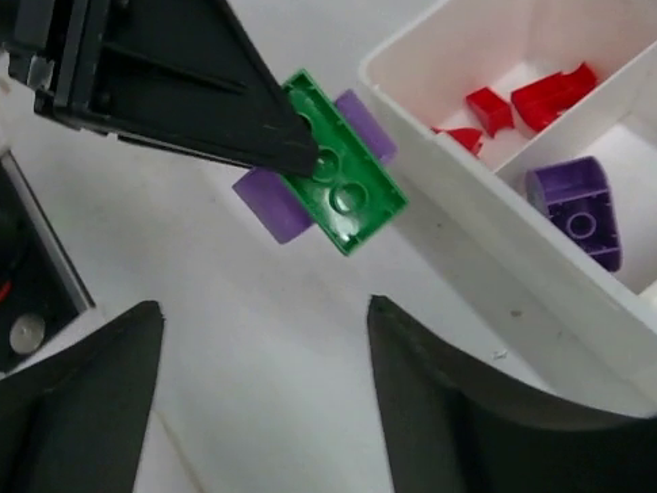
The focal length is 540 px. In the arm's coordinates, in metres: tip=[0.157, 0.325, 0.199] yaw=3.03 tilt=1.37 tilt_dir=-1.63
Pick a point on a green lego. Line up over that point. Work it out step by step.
Green lego: at (351, 197)
Going straight down, the gripper lands at: (362, 417)
Offset right in the image ≈ 0.022 m (as if seen from straight overhead; perspective puts the point's pixel left of the landing spot)
Offset up in the image ≈ 0.054 m
Image right, in the arm's axes = (cos(yaw), sin(yaw)) = (cos(3.03), sin(3.03)) = (-0.994, 0.111)
Image up, in the arm's axes = (-sin(yaw), cos(yaw)) = (-0.111, -0.994)
Move = offset right × image right + offset up × image up = 0.022 × (-0.994, 0.111) + 0.054 × (-0.111, -0.994) = (-0.028, -0.051) m
New position = tip + move = (0.157, 0.325) + (-0.028, -0.051) = (0.129, 0.274) m
Distance to move = √((-0.028)² + (-0.051)²) = 0.058 m
Lined up before moving (within 0.02 m)? 0.058 ≥ 0.02, so no
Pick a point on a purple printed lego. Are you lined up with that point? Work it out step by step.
Purple printed lego: at (570, 193)
Going straight down, the gripper lands at: (362, 417)
Offset right in the image ≈ 0.122 m
Offset up in the image ≈ 0.091 m
Image right, in the arm's axes = (cos(yaw), sin(yaw)) = (cos(3.03), sin(3.03)) = (-0.994, 0.111)
Image up, in the arm's axes = (-sin(yaw), cos(yaw)) = (-0.111, -0.994)
Move = offset right × image right + offset up × image up = 0.122 × (-0.994, 0.111) + 0.091 × (-0.111, -0.994) = (-0.131, -0.077) m
New position = tip + move = (0.157, 0.325) + (-0.131, -0.077) = (0.026, 0.248) m
Distance to move = √((-0.131)² + (-0.077)²) = 0.152 m
Lined up (within 0.02 m)? 0.152 ≥ 0.02, so no
